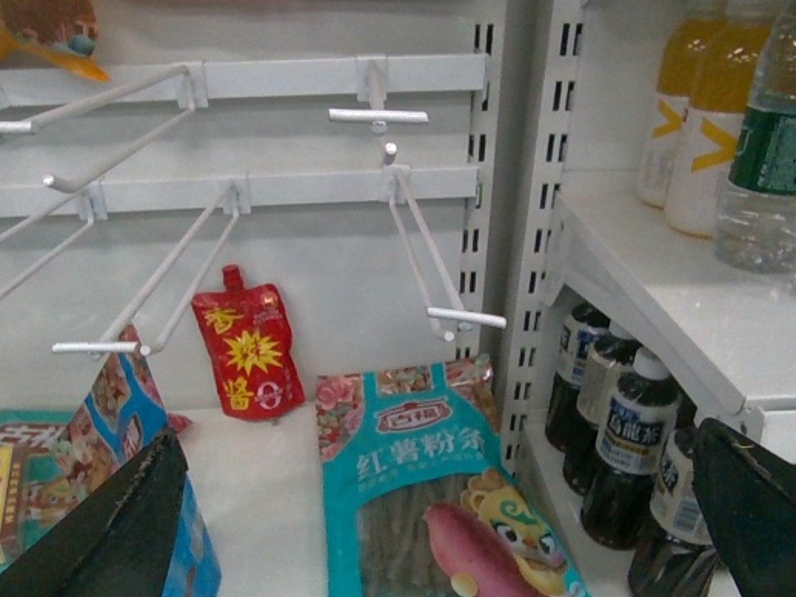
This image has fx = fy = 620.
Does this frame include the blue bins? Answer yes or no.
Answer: No
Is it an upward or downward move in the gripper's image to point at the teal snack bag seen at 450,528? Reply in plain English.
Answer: Looks like down.
